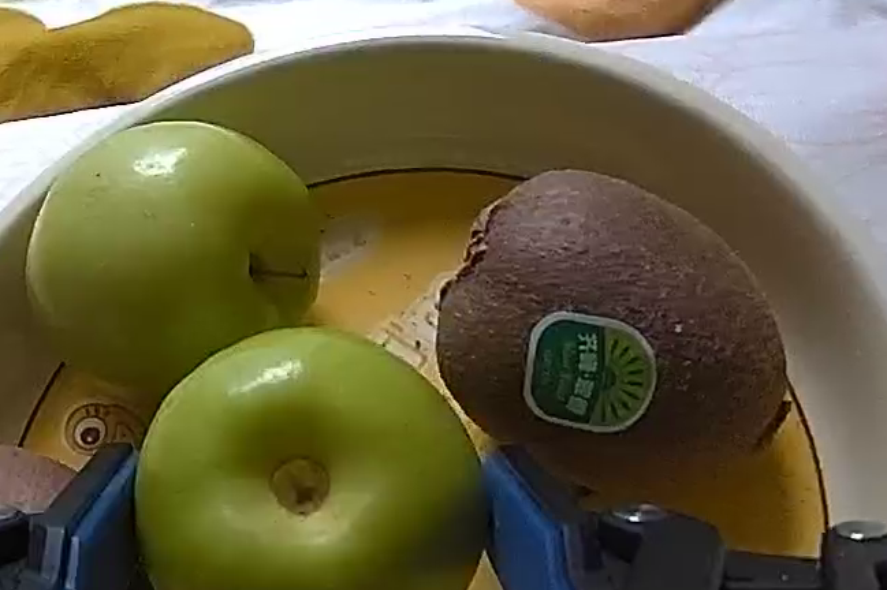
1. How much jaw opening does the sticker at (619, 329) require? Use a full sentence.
The width across the sticker at (619, 329) works out to 0.8 inches.
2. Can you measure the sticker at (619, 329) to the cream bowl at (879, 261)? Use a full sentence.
The straight-line distance between the sticker at (619, 329) and the cream bowl at (879, 261) is 2.1 inches.
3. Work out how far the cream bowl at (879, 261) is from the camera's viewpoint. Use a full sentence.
The cream bowl at (879, 261) has a depth from the camera of 6.2 inches.
